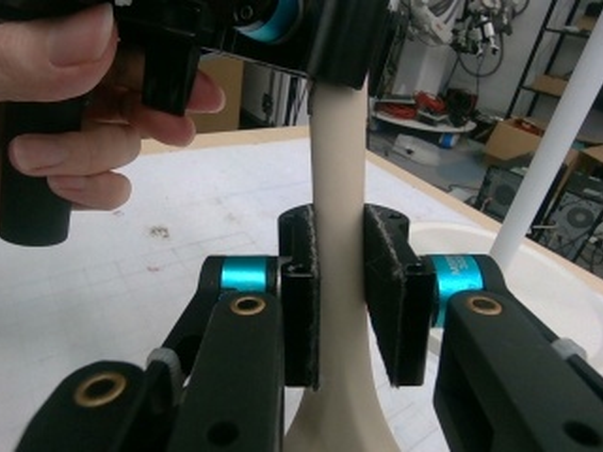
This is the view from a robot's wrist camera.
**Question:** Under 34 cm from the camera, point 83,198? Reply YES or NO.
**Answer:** YES

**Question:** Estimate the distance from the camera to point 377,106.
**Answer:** The camera is separated from point 377,106 by 284.2 cm.

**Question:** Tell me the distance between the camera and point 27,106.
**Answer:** By my estimate, point 27,106 is 14.8 cm from the camera.

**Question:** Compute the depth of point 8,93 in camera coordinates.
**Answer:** From the viewpoint of this photo, point 8,93 is 12.2 cm away.

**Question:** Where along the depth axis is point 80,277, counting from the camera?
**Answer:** The distance between the lens and point 80,277 is 31.0 cm.

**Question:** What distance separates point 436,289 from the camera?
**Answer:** By my estimate, point 436,289 is 7.3 cm from the camera.

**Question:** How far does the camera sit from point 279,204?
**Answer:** From the viewpoint of this photo, point 279,204 is 45.4 cm away.

